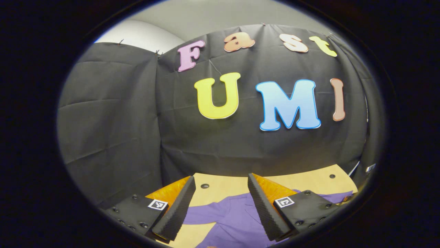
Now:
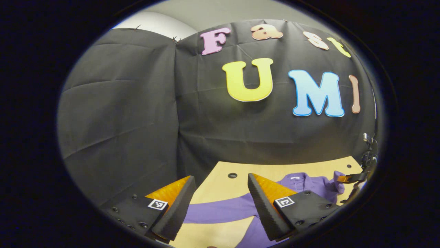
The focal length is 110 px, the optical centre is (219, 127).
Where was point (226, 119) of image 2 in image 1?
[198, 134]
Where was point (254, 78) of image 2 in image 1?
[221, 95]
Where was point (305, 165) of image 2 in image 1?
[279, 177]
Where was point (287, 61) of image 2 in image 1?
[256, 73]
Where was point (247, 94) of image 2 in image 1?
[215, 111]
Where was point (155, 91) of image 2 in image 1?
[138, 109]
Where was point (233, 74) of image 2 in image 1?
[203, 92]
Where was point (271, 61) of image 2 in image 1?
[239, 75]
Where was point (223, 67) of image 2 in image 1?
[195, 85]
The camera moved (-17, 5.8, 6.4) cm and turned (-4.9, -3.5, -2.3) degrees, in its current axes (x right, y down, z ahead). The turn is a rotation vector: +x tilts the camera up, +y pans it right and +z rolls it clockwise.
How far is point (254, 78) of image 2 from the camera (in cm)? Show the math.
In image 1: (221, 95)
Lens distortion: too large to triangulate
Estimated depth ≈ 71.1 cm
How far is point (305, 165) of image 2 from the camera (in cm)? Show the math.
In image 1: (279, 177)
Lens distortion: too large to triangulate
Estimated depth ≈ 57.0 cm
